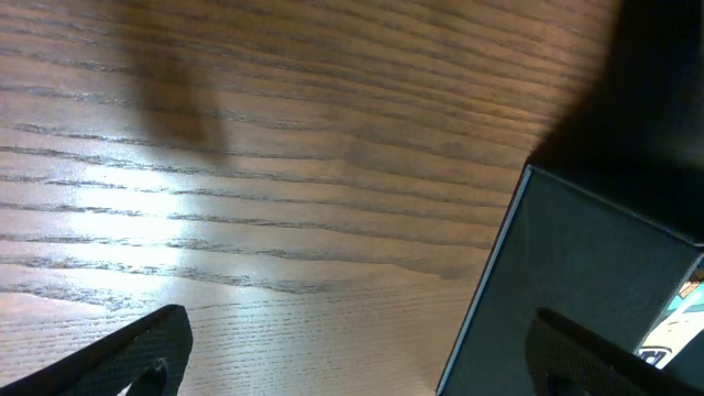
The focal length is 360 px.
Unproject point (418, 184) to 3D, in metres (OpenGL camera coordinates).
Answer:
(0.030, 0.007, -0.169)

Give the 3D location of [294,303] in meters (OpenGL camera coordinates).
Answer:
(-0.030, -0.051, -0.176)

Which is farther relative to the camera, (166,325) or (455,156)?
(455,156)

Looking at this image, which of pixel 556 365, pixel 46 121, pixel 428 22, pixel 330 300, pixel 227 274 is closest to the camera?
pixel 556 365

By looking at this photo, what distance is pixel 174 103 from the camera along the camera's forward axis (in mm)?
120

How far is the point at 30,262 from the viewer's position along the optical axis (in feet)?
0.418

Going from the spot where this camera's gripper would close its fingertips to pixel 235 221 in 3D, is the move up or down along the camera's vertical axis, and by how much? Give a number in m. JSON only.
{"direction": "up", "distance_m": 0.024}

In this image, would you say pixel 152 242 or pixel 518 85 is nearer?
pixel 152 242

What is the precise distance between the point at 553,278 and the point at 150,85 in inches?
7.29

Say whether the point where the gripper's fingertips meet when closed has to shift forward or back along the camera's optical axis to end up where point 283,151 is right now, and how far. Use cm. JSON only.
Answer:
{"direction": "forward", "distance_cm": 4.5}

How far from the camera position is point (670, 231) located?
0.415ft

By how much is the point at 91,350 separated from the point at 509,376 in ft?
0.662

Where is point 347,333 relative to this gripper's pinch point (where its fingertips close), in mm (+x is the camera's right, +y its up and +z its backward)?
(-3, -42, -104)

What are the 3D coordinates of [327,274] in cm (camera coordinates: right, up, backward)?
(-1.3, -3.7, -17.5)

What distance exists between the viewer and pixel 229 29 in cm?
11.6

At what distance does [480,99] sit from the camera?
0.159 metres

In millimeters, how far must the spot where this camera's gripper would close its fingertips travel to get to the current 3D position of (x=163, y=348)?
46

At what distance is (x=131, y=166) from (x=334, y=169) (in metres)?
0.075

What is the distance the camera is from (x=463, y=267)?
20.6cm

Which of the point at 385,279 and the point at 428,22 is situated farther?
the point at 385,279

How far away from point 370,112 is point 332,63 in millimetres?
25

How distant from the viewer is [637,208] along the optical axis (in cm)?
14.0

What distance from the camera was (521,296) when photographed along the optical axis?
0.186 m

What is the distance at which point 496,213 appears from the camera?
0.194 meters

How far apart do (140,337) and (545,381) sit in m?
0.093

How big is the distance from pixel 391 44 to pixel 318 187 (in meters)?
0.063

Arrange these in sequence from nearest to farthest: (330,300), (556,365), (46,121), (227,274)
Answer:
(556,365)
(46,121)
(227,274)
(330,300)
